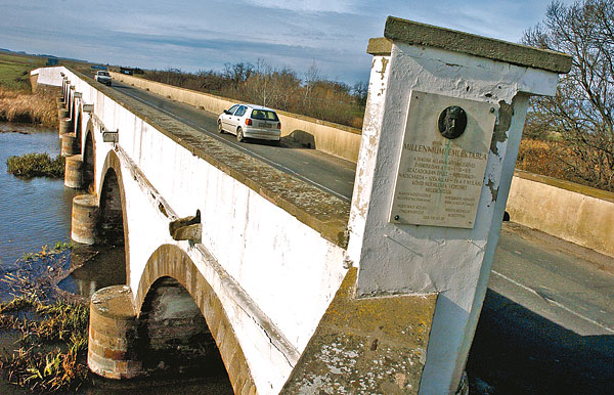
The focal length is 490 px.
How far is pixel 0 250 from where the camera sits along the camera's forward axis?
49.3 ft

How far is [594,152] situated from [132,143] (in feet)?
37.9

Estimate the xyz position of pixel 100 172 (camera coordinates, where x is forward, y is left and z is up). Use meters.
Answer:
(16.62, 6.95, 0.85)

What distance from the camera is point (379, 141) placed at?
8.35ft

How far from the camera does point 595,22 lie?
1316 centimetres

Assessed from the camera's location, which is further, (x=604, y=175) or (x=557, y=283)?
(x=604, y=175)

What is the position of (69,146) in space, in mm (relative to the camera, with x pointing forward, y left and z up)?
(29391, 14180, 3019)

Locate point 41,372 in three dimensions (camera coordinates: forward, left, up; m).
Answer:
(9.29, 5.00, -3.31)

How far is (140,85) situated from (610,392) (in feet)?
155

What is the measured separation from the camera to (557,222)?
389 inches

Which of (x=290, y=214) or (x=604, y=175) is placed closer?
(x=290, y=214)

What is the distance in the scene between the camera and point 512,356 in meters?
5.04

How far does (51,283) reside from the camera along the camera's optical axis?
13.4 meters

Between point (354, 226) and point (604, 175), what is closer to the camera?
point (354, 226)

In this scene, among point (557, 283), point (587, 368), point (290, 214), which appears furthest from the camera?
point (557, 283)

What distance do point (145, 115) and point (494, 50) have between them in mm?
7611

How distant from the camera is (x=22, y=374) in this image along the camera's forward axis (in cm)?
928

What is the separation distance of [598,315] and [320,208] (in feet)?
15.2

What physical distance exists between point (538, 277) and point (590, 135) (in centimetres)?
753

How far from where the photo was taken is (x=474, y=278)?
118 inches

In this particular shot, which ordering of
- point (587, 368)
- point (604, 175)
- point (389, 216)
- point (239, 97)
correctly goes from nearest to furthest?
point (389, 216) → point (587, 368) → point (604, 175) → point (239, 97)

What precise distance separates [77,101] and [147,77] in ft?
128

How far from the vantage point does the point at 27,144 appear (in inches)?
1316
